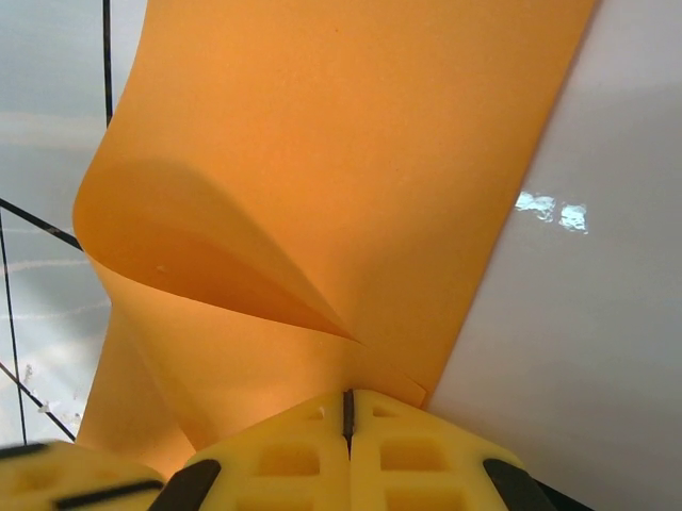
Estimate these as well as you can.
What's the fingertip-to-target distance if the target is the paper seen at (352, 160)? 2.2 inches
